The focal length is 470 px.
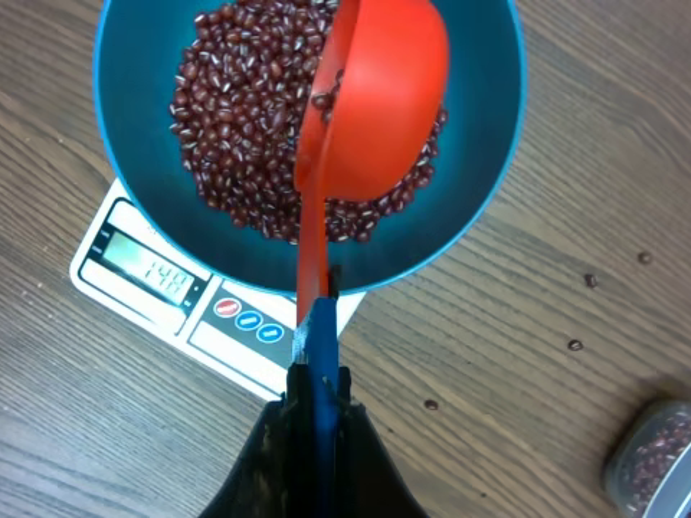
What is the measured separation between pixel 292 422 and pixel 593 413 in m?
0.296

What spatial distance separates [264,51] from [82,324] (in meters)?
0.194

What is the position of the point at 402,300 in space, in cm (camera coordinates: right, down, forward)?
(3.5, 2.5, 29.2)

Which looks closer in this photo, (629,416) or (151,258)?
(151,258)

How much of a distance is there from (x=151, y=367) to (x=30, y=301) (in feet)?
0.272

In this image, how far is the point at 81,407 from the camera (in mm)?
282

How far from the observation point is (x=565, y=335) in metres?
0.302

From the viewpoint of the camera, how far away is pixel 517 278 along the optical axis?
11.68 inches

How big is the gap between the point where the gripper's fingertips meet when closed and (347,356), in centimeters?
19.9

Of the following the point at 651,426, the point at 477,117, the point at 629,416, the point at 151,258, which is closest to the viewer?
the point at 477,117

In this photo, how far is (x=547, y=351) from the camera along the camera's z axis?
302mm

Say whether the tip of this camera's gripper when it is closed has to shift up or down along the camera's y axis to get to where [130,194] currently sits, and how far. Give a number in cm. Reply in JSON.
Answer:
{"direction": "up", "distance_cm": 5.9}

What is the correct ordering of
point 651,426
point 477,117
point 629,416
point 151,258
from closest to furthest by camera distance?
point 477,117, point 151,258, point 651,426, point 629,416

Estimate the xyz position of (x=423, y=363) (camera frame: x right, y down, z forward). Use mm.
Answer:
(49, 66, 297)

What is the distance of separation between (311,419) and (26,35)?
302 mm

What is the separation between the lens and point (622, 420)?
310 millimetres

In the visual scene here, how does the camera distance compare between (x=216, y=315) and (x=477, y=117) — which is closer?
(x=477, y=117)

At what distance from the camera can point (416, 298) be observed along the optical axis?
0.293m

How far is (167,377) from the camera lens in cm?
28.5

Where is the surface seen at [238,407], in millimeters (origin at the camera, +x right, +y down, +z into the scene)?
(-67, 93, 290)

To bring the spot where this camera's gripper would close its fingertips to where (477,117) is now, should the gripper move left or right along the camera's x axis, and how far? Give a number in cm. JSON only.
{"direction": "right", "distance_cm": 6.2}

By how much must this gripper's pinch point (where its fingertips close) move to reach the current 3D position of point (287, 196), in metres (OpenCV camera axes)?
(-0.025, -0.065, 0.133)

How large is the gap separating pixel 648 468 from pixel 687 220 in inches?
6.06

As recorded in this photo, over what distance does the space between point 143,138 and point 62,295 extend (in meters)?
0.138

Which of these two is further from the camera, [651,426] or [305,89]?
[651,426]

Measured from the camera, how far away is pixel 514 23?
0.585ft

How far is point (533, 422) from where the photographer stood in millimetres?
305
